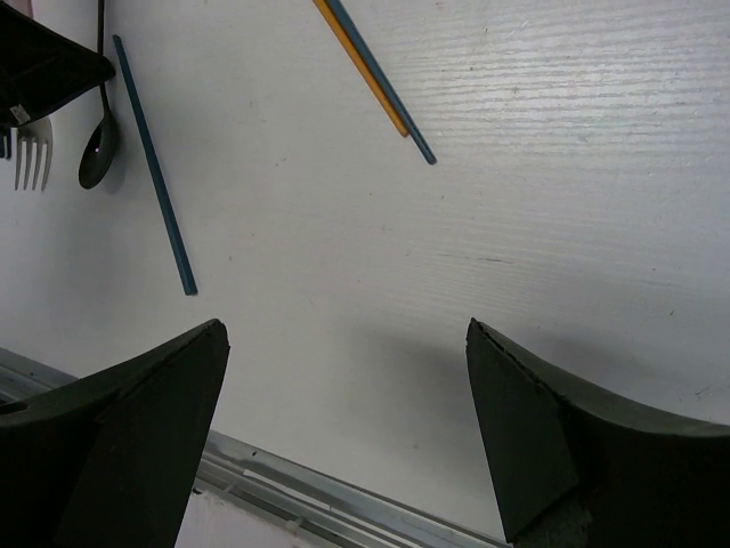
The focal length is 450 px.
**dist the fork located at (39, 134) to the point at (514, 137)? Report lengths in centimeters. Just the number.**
37.3

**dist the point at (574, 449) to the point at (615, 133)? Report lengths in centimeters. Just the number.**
16.7

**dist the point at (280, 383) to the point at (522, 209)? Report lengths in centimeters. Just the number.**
18.8

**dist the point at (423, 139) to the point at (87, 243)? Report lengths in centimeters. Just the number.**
29.3

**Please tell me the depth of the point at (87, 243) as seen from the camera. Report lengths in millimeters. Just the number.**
363

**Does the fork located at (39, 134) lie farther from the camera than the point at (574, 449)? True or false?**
true

